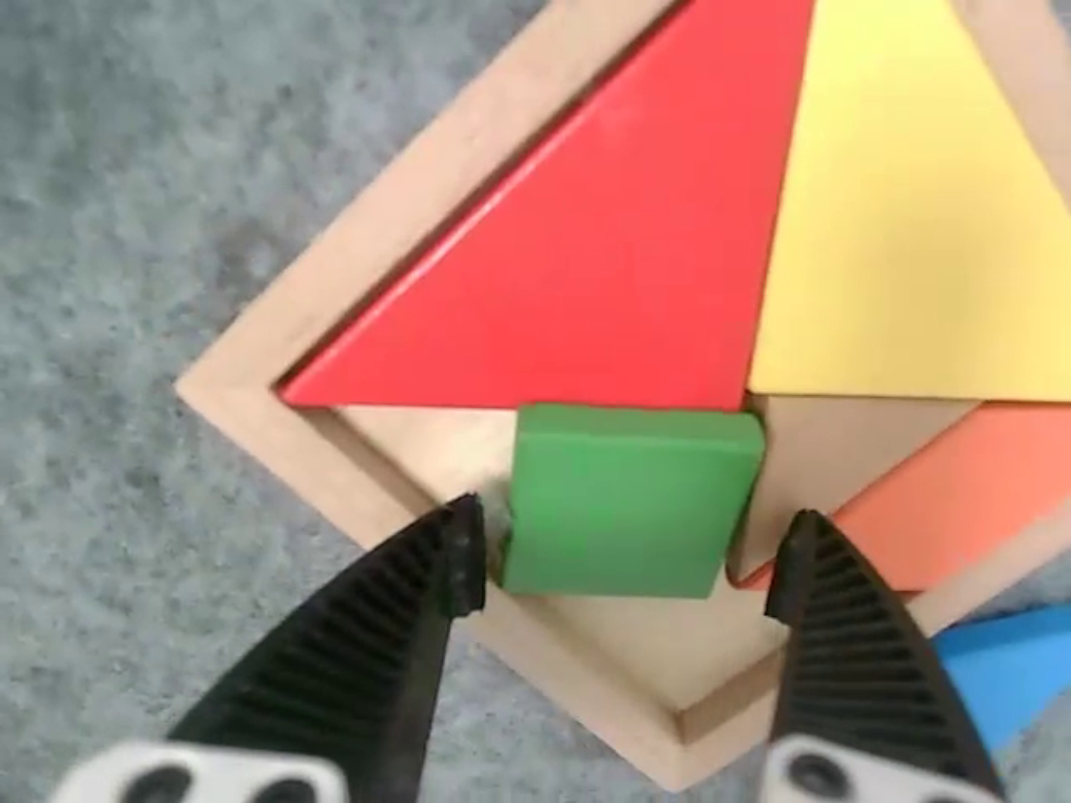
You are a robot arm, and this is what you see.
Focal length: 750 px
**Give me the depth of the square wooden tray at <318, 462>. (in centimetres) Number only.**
11.9

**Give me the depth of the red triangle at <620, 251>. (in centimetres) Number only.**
10.7

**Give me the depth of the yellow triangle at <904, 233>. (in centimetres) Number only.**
10.8

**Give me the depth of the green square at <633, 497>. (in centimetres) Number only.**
11.7

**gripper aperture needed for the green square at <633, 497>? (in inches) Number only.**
1.5

